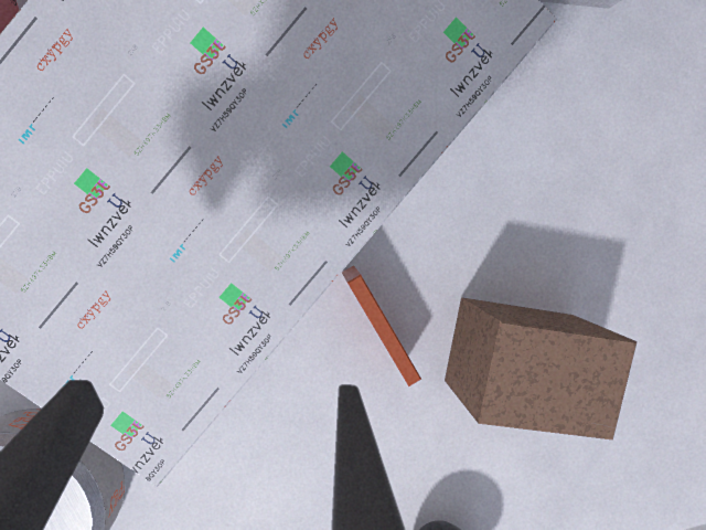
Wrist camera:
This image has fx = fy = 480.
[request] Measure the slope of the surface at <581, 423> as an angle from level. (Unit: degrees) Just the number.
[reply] 0
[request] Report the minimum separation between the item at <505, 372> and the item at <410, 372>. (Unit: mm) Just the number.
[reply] 23
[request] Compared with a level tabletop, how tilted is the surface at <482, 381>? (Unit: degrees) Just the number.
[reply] 88
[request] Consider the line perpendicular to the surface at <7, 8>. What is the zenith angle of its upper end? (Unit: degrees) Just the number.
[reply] 90
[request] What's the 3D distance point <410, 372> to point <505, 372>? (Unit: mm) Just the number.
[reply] 45
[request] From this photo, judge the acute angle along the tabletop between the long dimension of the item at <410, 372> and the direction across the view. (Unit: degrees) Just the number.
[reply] 60
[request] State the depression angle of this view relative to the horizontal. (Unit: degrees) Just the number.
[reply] 80
